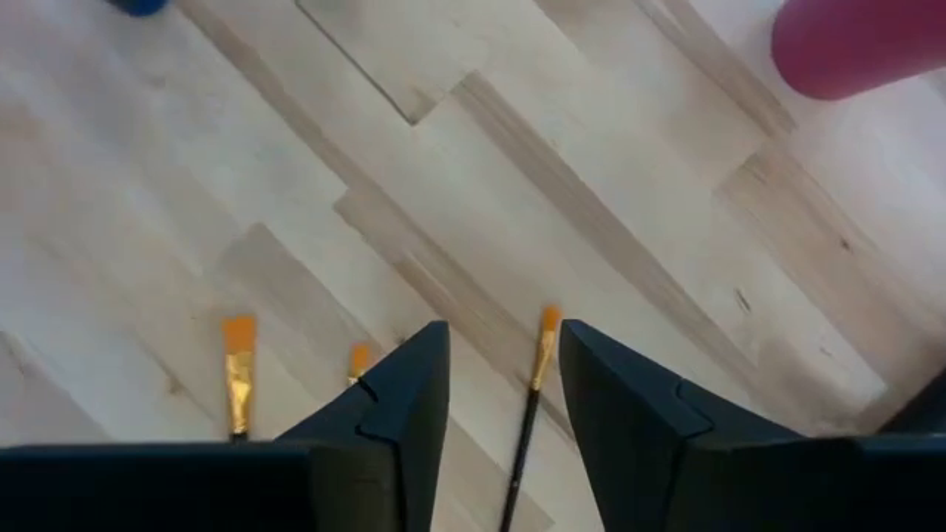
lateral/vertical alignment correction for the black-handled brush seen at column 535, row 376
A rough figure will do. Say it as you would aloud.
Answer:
two centimetres to the right; eight centimetres down
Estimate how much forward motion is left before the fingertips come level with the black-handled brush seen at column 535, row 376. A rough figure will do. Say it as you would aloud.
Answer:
eleven centimetres
